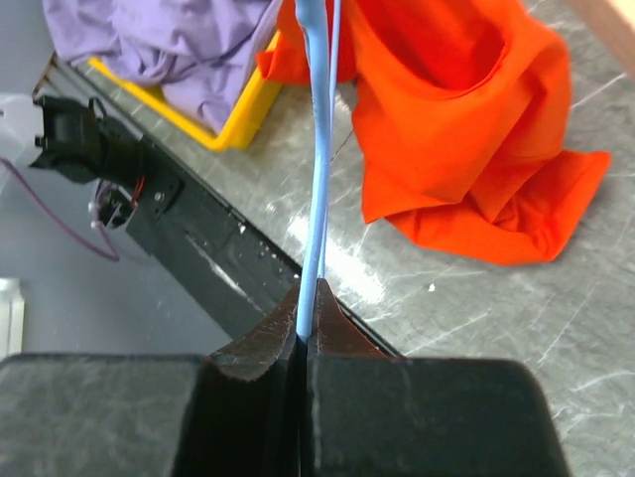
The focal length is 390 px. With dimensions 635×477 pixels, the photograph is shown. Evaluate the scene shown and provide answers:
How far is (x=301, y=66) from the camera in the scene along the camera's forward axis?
1.399ft

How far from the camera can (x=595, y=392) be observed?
33.3 cm

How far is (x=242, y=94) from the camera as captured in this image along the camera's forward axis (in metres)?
0.432

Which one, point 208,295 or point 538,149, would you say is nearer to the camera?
point 538,149

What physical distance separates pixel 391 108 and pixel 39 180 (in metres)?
0.669

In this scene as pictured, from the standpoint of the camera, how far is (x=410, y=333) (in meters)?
0.399

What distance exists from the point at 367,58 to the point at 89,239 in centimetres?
52.0

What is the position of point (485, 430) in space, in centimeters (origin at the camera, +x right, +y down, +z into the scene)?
(1.2, 1.5, 3.0)

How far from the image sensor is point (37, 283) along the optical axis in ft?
2.121

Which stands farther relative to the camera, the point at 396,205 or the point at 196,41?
the point at 196,41

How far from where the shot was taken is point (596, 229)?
34.3cm

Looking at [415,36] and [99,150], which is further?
[99,150]

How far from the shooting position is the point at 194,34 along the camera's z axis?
473 mm

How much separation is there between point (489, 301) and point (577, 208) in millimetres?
113

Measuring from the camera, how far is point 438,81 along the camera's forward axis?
0.313 m

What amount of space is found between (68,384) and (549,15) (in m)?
0.472

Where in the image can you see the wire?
[318,149]

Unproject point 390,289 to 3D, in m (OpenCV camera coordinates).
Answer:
(0.069, 0.056, 0.411)

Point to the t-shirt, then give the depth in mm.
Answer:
(466, 130), 238 mm
